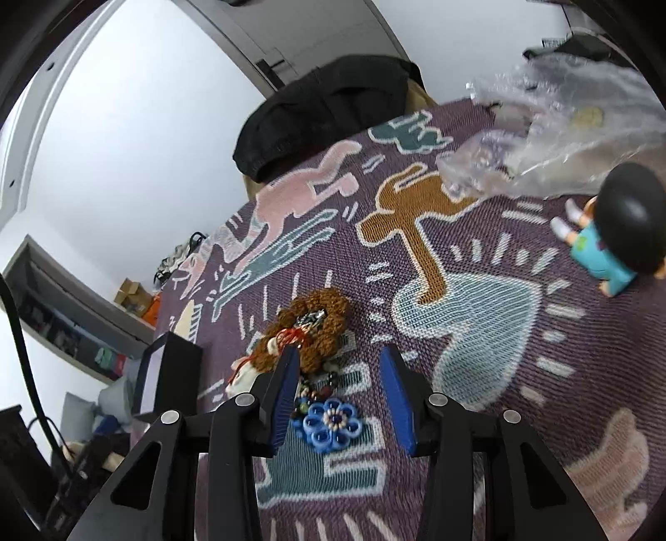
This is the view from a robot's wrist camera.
**Question:** What distance separates the spot at pixel [350, 122] from the camera? [inches] Tell me briefly.
**Answer:** It's roughly 18.3 inches from the lens.

**Question:** What distance separates the spot at pixel [319, 501] from the camera? [inches] Tell me briefly.
**Answer:** It's roughly 5.4 inches from the lens.

**Question:** What distance separates the spot at pixel [128, 343] from the camera? [inches] Tell me briefly.
**Answer:** It's roughly 89.3 inches from the lens.

**Question:** What distance separates the spot at pixel [165, 249] from the camera? [inches] Tell me briefly.
**Answer:** It's roughly 71.5 inches from the lens.

